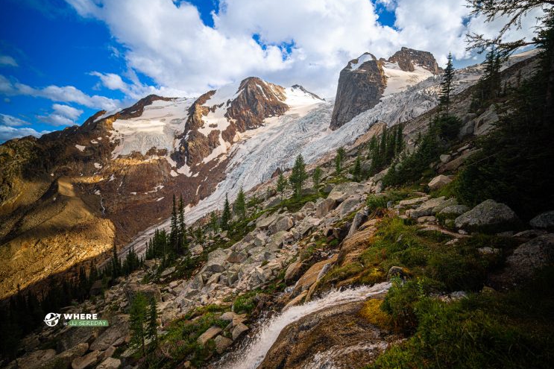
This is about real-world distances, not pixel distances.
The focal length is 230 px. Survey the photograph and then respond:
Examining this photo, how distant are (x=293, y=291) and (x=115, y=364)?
50.9 feet

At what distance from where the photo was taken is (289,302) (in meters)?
12.5

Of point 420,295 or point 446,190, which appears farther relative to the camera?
point 446,190

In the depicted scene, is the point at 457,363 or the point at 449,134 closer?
the point at 457,363

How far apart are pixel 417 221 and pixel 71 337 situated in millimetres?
35943

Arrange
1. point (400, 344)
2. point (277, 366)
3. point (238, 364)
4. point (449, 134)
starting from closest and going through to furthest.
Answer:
point (400, 344) → point (277, 366) → point (238, 364) → point (449, 134)

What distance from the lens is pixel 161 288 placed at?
36.9 meters

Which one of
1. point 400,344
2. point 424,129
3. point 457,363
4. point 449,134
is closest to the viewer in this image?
point 457,363

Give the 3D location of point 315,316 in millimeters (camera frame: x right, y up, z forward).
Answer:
(1406, -4753, 8259)

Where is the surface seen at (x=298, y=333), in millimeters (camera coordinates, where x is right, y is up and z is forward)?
(770, -5244, 8078)

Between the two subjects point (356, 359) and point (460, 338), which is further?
point (356, 359)

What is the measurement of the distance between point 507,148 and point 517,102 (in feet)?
13.9

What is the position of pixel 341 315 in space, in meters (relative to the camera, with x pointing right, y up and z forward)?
(2.09, -4.26, 7.43)

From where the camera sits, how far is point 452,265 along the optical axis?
703 centimetres

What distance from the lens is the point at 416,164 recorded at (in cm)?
2850

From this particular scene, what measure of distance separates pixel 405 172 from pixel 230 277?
981 inches

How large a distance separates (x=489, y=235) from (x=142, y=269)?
73670 millimetres

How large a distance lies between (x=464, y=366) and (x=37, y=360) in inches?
1709

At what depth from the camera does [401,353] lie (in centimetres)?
458

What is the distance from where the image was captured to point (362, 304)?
24.7ft

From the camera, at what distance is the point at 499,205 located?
9.60 m

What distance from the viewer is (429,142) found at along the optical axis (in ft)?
91.8

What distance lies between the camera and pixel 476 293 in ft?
19.4
